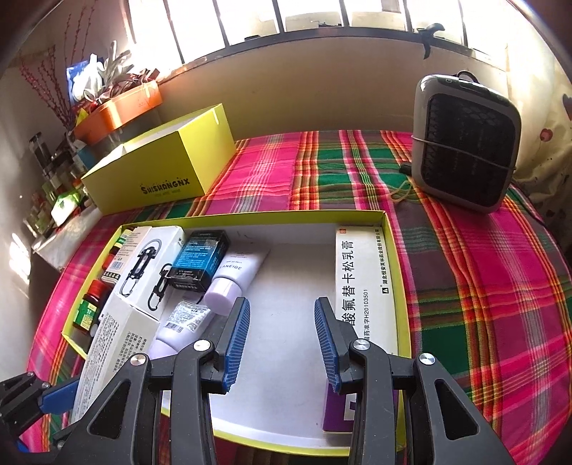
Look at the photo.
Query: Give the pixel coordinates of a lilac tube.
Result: (236,277)
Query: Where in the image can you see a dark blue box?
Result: (200,263)
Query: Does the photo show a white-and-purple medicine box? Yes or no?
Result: yes
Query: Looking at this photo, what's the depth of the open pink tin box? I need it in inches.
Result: I can't find the open pink tin box in this picture.
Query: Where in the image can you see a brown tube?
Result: I can't see the brown tube here.
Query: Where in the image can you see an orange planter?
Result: (122,107)
